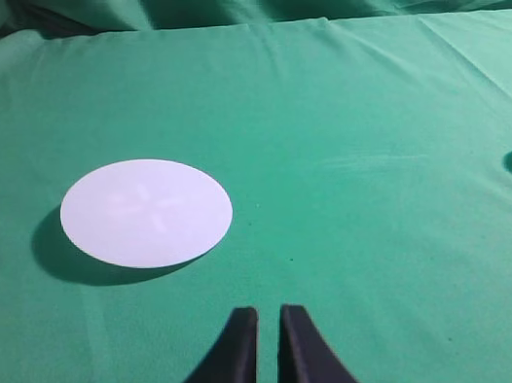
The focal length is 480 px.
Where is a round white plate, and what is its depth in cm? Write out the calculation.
Pixel: (143, 213)
Edges: (60, 213), (232, 213)
Span in the image = 232 - 60 = 172 px
Physical span ≈ 11.7 cm
Distance from the camera = focal length × physical span / span in the image = 480 × 11.7 / 172 = 32.7 cm
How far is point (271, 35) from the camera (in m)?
0.628
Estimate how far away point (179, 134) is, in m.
0.435
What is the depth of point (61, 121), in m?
0.451
